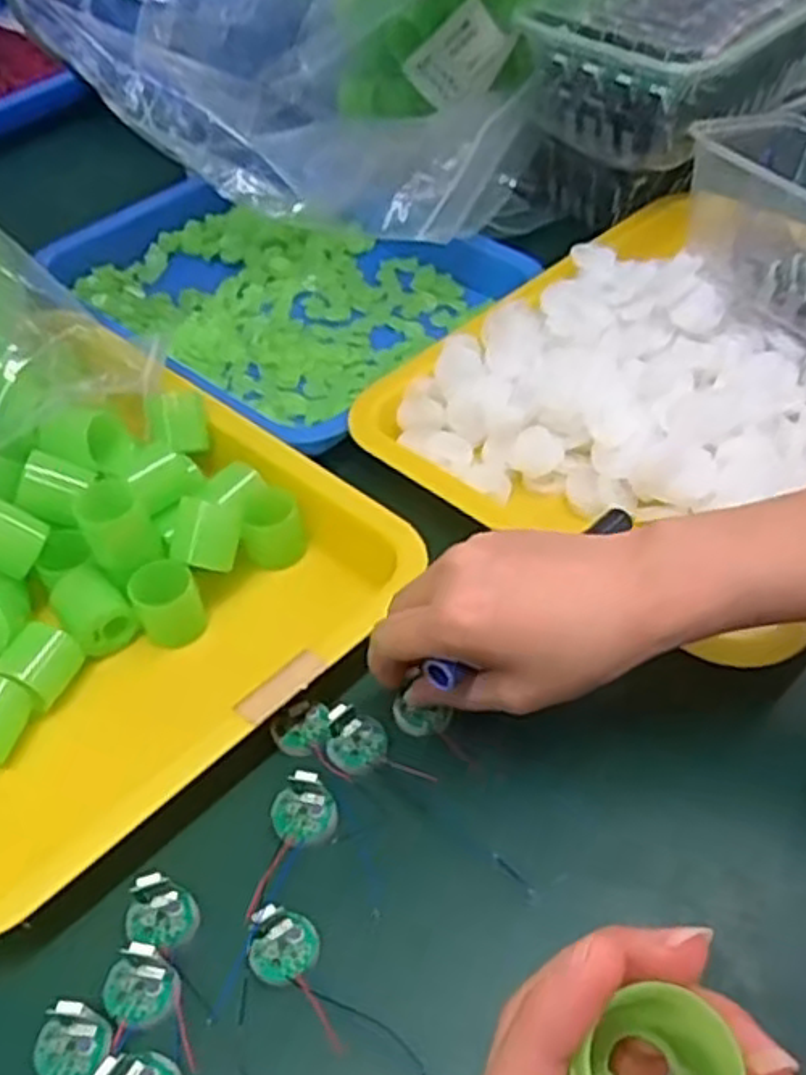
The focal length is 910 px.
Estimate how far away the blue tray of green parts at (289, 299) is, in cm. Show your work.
Endpoints: (41, 252), (538, 271)
True size ≈ 30.8 cm
Size in the image = sqrt((538 - 41)^2 + (271 - 252)^2) = 497 px
Depth = focal length * true size / size in the image = 910 * 30.8 / 497 = 56.4 cm
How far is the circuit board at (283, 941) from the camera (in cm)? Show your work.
Endpoints: (282, 906), (282, 986)
True size ≈ 2.9 cm
Size in the image = 986 - 906 = 80 px
Depth = focal length * true size / size in the image = 910 * 2.9 / 80 = 33.0 cm
